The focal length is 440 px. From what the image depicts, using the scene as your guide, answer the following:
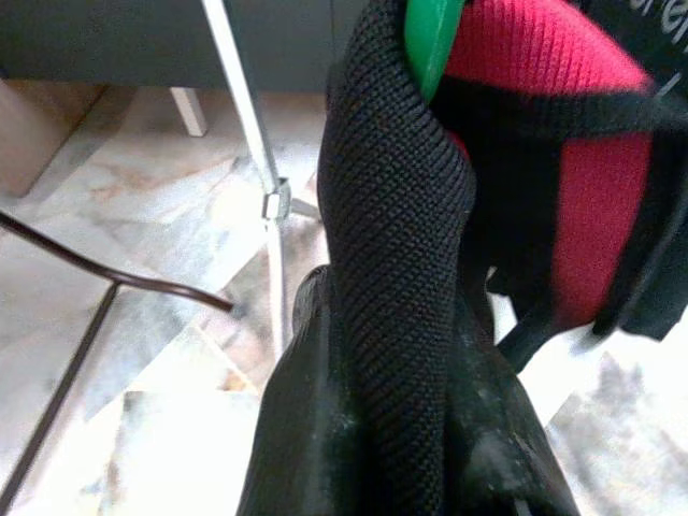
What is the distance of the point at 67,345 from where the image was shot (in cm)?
78.5

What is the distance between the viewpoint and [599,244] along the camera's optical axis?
0.091 metres

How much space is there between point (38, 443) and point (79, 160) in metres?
0.663

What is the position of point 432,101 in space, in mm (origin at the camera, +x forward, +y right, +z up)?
(71, 14, 26)

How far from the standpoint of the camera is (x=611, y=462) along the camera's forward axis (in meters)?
0.653

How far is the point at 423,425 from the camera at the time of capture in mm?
55

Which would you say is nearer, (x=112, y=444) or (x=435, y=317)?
(x=435, y=317)

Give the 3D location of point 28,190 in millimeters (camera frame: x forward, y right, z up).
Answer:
(1015, -752, 159)

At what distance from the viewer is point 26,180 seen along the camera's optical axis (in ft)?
3.313

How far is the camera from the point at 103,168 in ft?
3.407

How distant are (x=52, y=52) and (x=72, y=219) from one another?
0.335 metres

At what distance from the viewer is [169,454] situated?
701 millimetres

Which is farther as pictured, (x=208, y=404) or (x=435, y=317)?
(x=208, y=404)

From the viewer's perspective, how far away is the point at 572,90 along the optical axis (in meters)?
0.064

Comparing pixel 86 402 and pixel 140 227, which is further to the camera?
pixel 140 227

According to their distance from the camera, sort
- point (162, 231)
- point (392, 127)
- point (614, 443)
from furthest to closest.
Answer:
1. point (162, 231)
2. point (614, 443)
3. point (392, 127)

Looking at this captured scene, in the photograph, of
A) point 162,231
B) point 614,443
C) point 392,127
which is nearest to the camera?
point 392,127

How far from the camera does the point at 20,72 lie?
86.1 cm

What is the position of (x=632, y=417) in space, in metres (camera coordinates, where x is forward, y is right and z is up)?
(0.686, 0.456, -0.255)

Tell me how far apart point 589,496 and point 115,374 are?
79.7cm

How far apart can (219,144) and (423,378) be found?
112.3 cm

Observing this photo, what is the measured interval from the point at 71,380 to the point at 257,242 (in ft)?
1.367

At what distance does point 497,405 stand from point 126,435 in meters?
0.811
